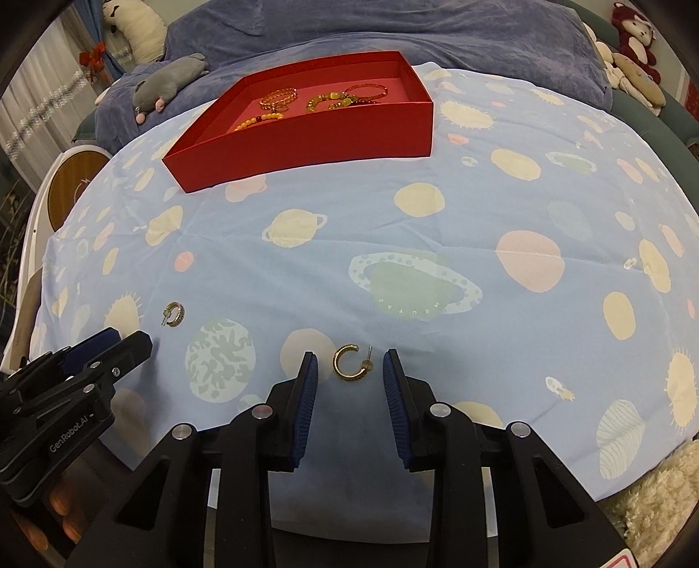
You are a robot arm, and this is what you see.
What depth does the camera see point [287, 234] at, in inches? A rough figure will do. 7 in
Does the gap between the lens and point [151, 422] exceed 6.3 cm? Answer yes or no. yes
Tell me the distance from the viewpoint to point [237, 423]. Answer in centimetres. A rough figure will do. 7 cm
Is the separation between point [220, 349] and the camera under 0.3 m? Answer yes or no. yes
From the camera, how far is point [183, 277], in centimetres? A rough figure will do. 17 cm
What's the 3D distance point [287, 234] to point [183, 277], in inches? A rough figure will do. 3 in
